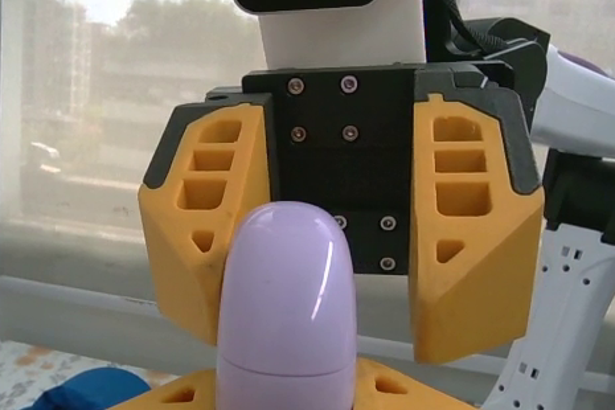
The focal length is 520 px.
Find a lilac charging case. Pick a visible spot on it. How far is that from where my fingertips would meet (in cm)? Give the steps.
Where the fingertips would meet: at (281, 395), depth ≈ 9.3 cm
Lilac charging case: at (286, 327), depth ≈ 6.8 cm
Ahead = object depth − fingertip depth = 6.8 − 9.3 = -2.5 cm
Right of the fingertips ≈ 0.0 cm
Down from the fingertips ≈ -1.8 cm
Straight-line distance = √(ahead² + right² + down²) = √((-2.5)² + 0.0² + (-1.8)²) = 3.1 cm
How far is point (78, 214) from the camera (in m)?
0.892
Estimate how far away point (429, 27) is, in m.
0.244
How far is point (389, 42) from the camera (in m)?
0.158
